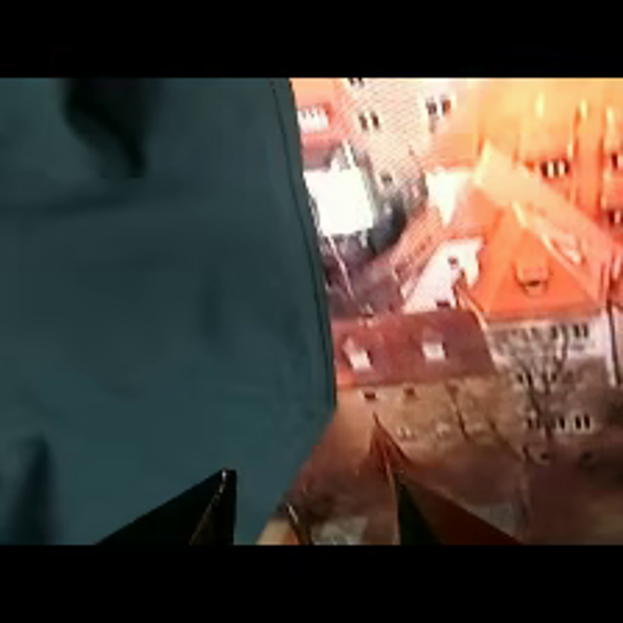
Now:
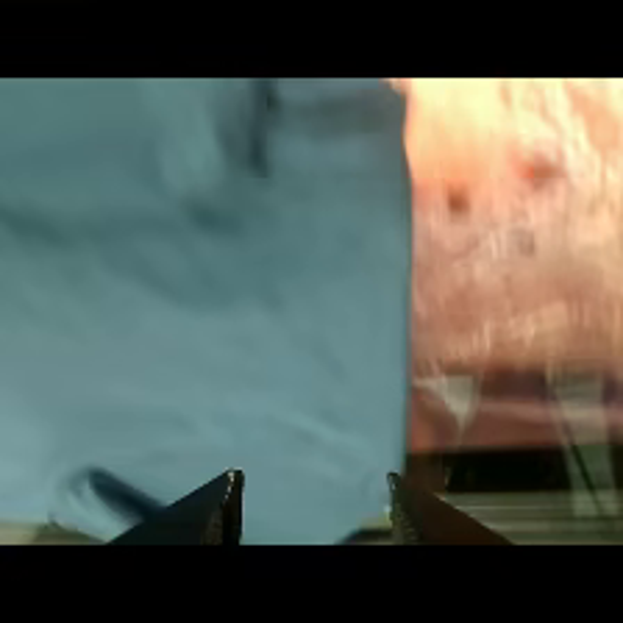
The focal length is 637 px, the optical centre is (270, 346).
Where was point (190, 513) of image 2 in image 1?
on the gripper
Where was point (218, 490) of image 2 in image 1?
on the gripper
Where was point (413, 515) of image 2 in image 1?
on the gripper
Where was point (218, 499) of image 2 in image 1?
on the gripper
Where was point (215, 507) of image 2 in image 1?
on the gripper
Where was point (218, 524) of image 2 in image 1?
on the gripper
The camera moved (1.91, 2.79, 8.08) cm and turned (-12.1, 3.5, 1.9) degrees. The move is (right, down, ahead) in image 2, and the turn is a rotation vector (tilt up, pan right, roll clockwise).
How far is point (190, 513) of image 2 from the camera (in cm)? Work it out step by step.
Same point in image 1: it moves with the camera, so can't triangulate
Estimated depth: about 15.4 cm
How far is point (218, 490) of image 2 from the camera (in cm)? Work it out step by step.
Same point in image 1: it moves with the camera, so can't triangulate
Estimated depth: about 17.2 cm
